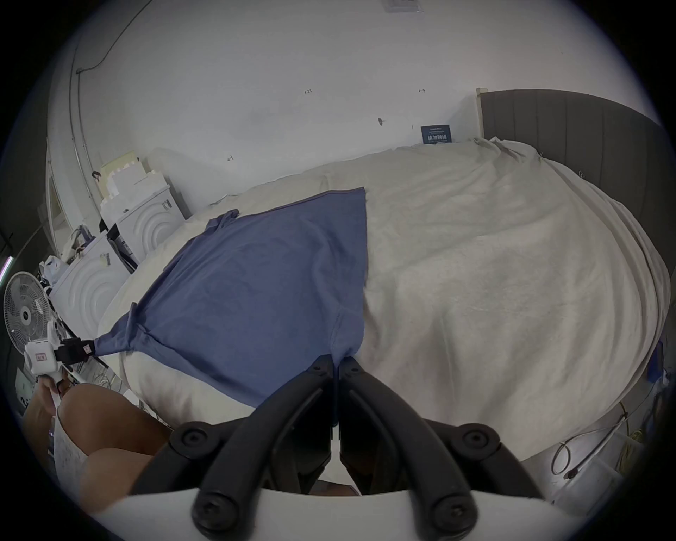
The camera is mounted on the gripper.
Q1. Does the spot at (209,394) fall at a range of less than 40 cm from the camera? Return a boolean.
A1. true

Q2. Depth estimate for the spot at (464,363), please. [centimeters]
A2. ~13.5 cm

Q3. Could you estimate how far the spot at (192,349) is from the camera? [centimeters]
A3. ~22.1 cm

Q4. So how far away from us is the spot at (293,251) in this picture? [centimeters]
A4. ~32.5 cm

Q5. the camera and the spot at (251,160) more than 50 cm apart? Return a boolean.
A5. true

